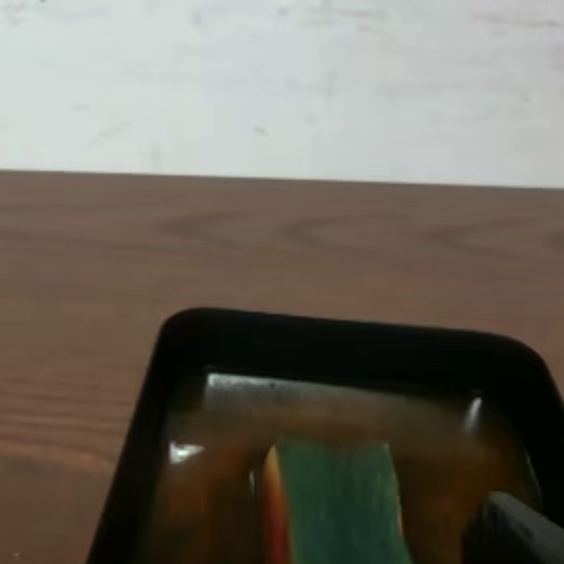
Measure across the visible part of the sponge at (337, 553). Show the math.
Real size ≈ 5.0 cm
Edges: (268, 557), (407, 550)
Size in pixels = √((407 − 268)² + (557 − 550)²) = 139 px
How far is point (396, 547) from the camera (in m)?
0.247
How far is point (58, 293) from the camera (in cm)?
44.3
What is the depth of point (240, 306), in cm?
43.6
